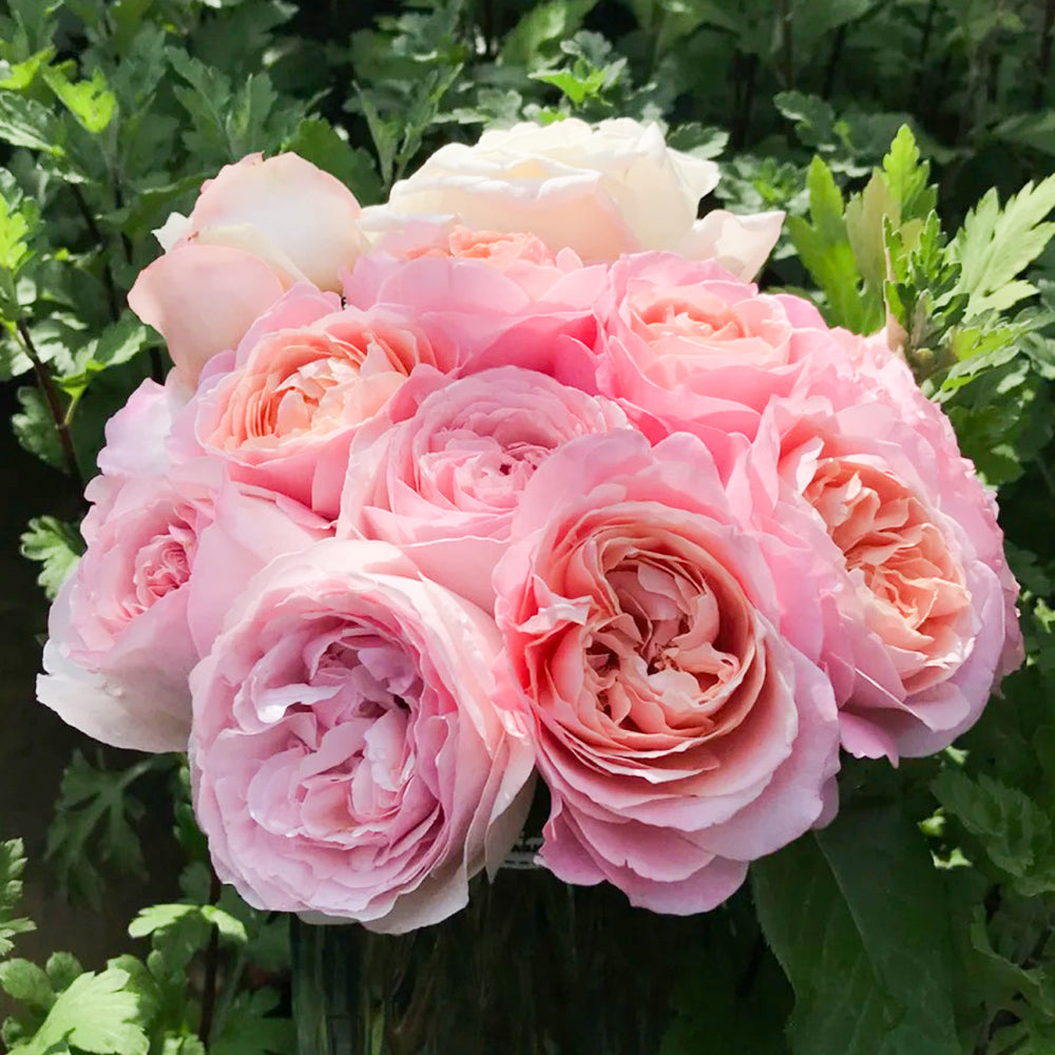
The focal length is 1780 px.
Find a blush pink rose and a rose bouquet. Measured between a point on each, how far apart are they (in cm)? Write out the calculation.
Blush pink rose: at (664, 674), depth ≈ 41.1 cm
Rose bouquet: at (518, 533), depth ≈ 41.1 cm
Offset across the image ≈ 4.7 cm
Depth offset = 41.1 - 41.1 = 0.0 cm
Distance = √(offset across the image² + depth offset²) = √(4.7² + 0.0²) = 4.7 cm
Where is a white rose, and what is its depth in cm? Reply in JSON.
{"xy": [581, 193], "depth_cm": 47.3}
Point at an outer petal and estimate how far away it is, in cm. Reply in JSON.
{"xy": [286, 213], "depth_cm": 48.2}
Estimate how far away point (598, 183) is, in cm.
47.6
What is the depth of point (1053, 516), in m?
0.703
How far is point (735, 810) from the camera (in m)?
0.401
